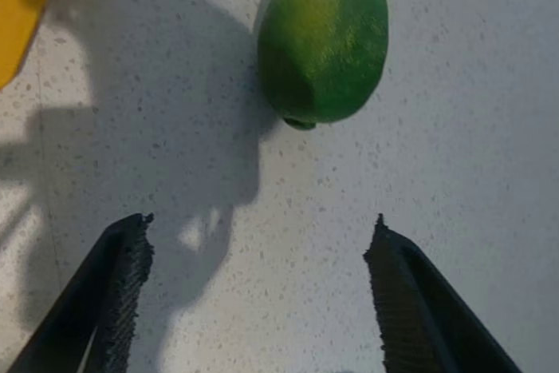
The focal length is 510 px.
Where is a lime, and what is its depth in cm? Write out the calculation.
Location: (321, 47)
Endpoints: (257, 51), (387, 51)
Span in pixels = 387 - 257 = 130 px
Actual span: about 6.4 cm
Depth = focal length * actual span / span in pixels = 510 * 6.4 / 130 = 25.1 cm
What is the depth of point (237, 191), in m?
0.30
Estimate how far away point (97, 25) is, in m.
0.25
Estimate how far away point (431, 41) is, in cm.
33.2
